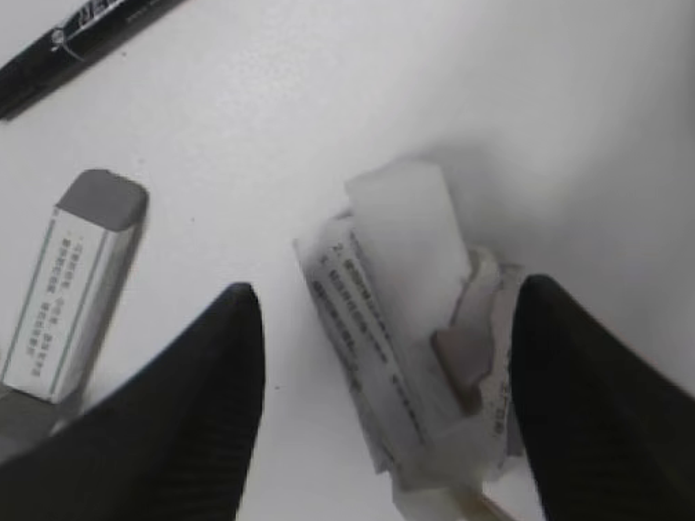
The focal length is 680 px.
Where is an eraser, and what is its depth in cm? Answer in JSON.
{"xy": [97, 219], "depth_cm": 15.0}
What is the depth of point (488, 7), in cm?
14.5
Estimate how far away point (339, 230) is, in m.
0.141
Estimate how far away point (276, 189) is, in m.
0.155
